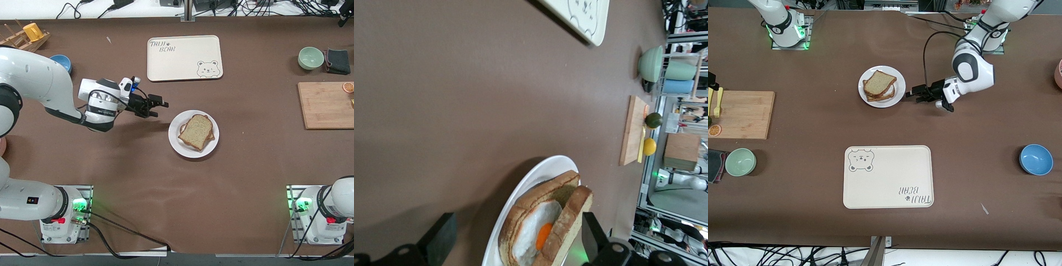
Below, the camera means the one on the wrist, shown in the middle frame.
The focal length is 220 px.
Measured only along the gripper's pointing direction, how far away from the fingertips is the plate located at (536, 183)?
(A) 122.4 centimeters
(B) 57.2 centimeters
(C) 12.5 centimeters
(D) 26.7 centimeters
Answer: (C) 12.5 centimeters
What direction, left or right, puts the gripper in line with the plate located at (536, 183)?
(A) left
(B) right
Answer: (B) right
